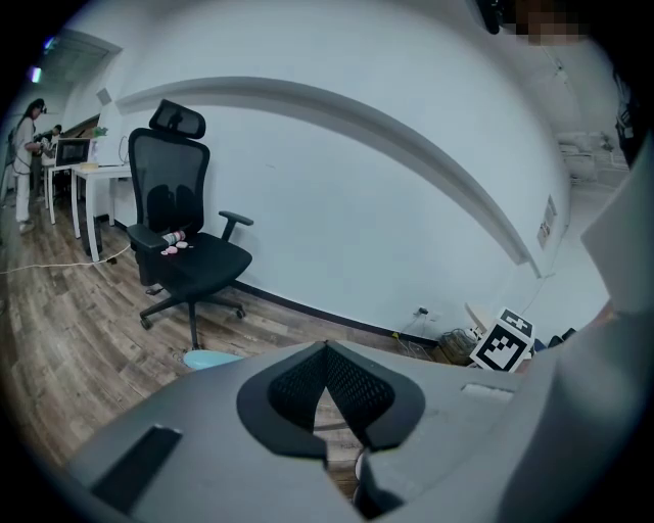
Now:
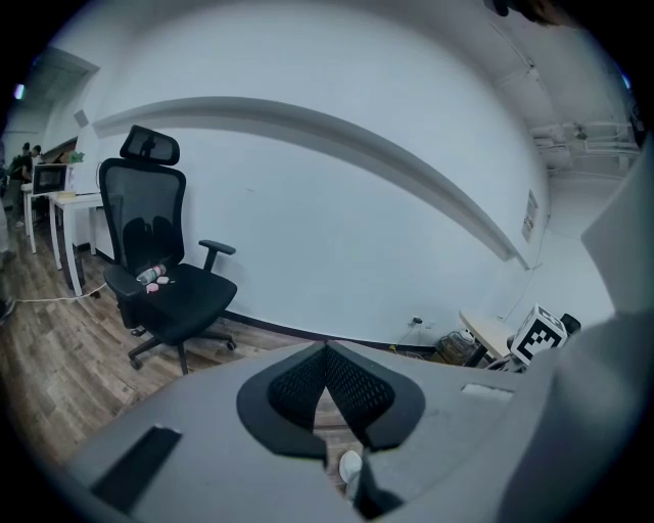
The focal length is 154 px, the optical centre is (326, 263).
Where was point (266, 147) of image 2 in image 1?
[288, 126]
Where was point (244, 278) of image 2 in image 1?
[259, 249]
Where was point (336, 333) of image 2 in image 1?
[341, 313]
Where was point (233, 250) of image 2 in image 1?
[251, 222]
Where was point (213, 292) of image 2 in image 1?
[228, 259]
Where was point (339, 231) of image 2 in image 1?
[354, 211]
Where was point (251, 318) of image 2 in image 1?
[262, 290]
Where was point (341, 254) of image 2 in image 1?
[354, 234]
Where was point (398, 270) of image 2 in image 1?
[408, 256]
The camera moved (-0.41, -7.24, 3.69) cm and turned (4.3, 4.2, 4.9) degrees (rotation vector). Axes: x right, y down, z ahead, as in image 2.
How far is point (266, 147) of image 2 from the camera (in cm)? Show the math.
In image 1: (288, 126)
Lens distortion: too large to triangulate
Depth by eye ≈ 75.6 cm
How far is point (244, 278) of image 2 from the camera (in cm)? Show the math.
In image 1: (259, 249)
Lens distortion: small
Without the rotation = (259, 249) rotated by (-4.3, -4.2, -4.9) degrees = (245, 267)
Disparity in y = 267 − 278 = -11 px
Pixels from centre = 267 − 263 = 4 px
Depth = (focal length × move down − pixels from centre × move ahead) ÷ disparity = (154 × (-7.24) − 4 × 3.69) ÷ (-11) = (-1114.96 − 14.76) ÷ (-11) = -1129.72 ÷ (-11) = 102.7 cm
